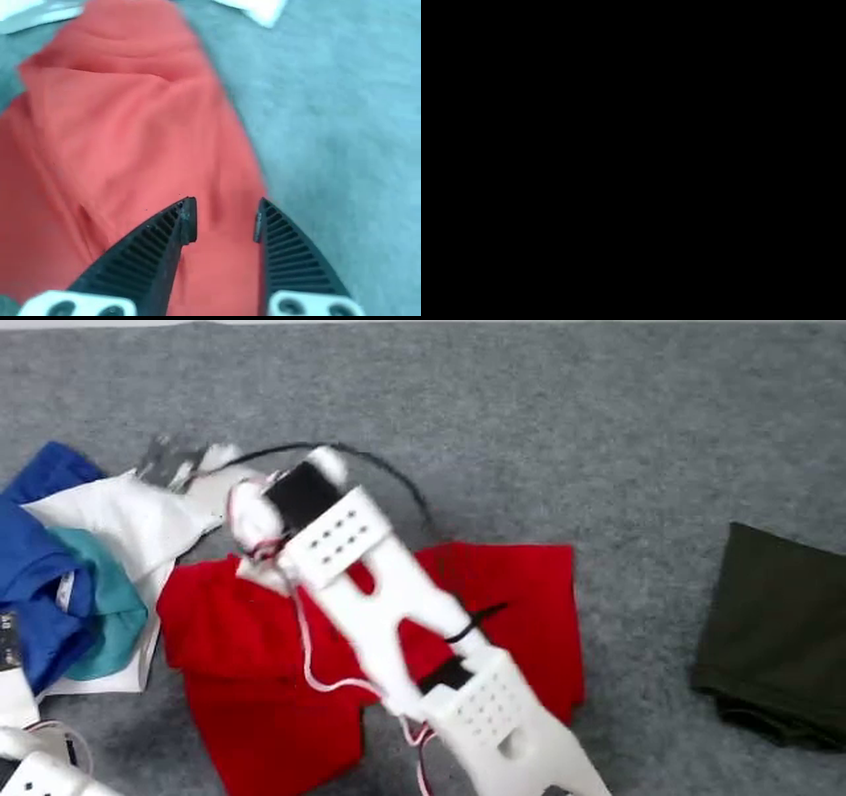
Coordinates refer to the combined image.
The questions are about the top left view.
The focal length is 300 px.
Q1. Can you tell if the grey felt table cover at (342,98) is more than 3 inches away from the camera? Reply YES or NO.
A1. YES

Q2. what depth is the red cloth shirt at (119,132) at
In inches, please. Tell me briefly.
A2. 7.5 inches or so.

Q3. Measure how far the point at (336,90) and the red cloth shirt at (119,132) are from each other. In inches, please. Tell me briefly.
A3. Looks like 5.9 inches.

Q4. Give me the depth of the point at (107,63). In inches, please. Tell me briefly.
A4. Somewhere near 7.2 inches.

